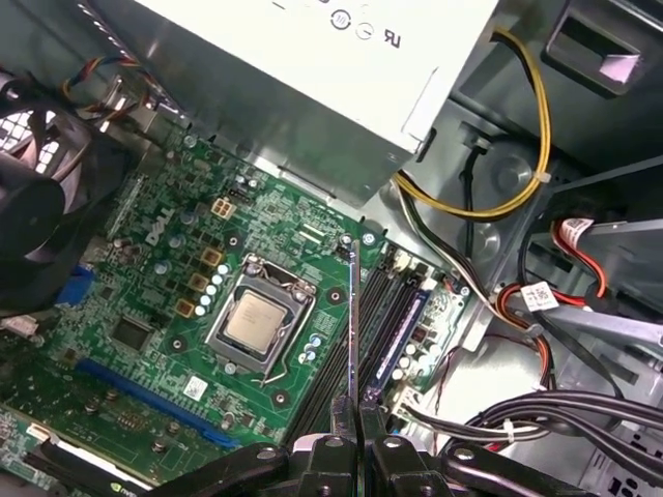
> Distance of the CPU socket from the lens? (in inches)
10.3 in.
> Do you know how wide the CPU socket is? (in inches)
1.9 in.
